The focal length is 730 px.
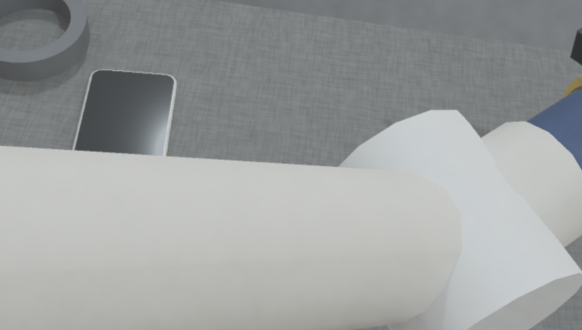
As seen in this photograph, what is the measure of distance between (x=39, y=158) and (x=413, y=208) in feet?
0.54

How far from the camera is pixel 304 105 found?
25.41 inches

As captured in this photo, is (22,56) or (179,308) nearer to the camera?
(179,308)

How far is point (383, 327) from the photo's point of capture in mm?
533

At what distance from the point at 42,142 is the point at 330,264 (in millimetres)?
389

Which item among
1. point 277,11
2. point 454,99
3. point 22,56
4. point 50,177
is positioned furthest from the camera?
point 277,11

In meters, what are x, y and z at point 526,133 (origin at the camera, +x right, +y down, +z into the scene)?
(0.124, -0.017, 0.383)

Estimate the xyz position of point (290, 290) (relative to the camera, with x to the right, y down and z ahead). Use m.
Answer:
(0.000, 0.046, 0.269)

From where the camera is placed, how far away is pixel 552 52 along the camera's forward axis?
0.71m

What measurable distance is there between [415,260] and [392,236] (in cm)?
1.8

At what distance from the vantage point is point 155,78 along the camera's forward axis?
2.085ft

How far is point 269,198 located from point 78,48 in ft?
1.40

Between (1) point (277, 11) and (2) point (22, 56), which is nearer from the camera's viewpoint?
(2) point (22, 56)

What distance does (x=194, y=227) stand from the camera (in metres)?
0.24

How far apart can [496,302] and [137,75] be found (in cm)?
41.1

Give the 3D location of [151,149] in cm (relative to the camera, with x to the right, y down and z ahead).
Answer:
(-11.3, -1.2, 59.3)

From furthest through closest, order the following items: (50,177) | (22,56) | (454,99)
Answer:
(454,99) > (22,56) > (50,177)

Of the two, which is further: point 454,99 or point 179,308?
point 454,99

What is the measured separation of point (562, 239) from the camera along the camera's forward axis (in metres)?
0.38

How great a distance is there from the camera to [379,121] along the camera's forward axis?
64.3 centimetres

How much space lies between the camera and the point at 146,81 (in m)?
0.63

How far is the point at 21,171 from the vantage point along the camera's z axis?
0.22 meters

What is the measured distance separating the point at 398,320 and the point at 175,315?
13.5 cm
